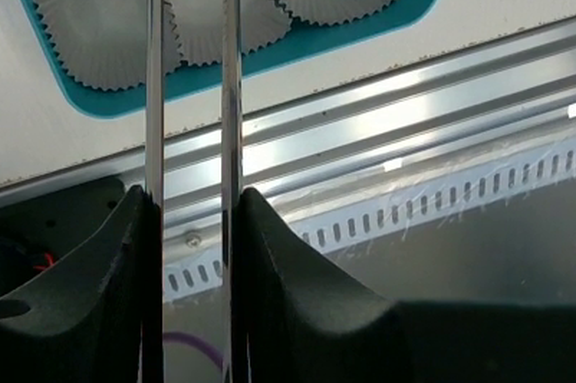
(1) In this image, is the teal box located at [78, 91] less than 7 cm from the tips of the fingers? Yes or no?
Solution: No
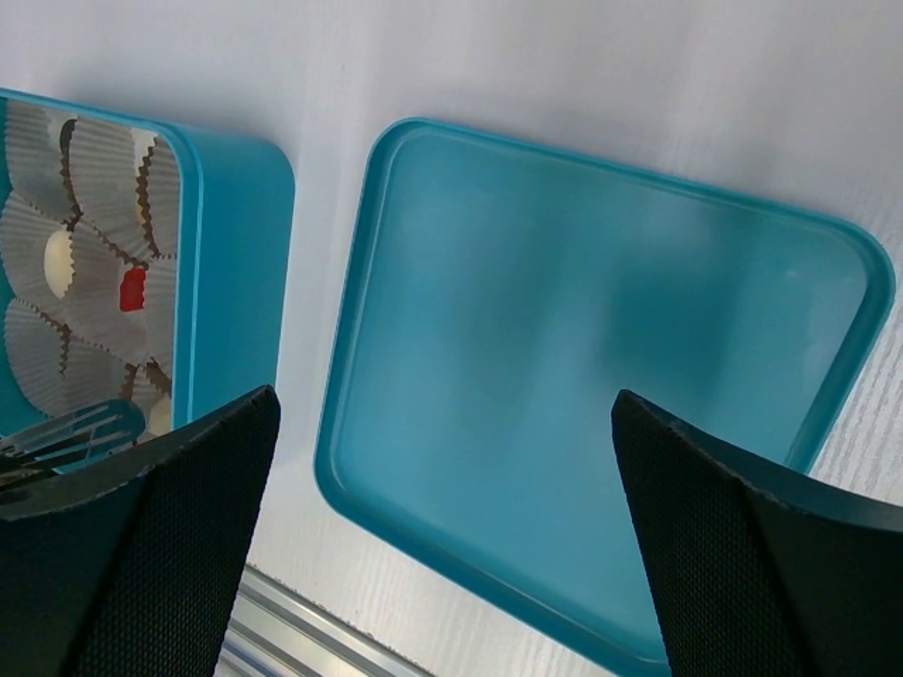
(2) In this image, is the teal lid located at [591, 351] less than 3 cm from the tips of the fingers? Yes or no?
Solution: No
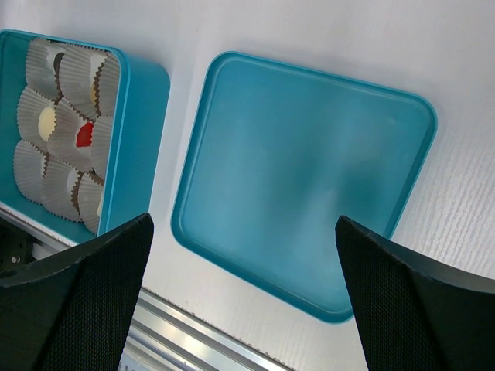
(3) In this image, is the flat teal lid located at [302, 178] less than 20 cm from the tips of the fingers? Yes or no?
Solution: Yes
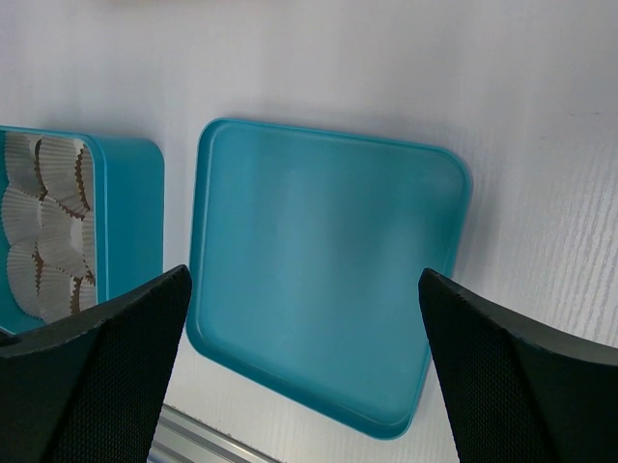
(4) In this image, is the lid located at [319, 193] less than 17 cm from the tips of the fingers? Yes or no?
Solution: Yes
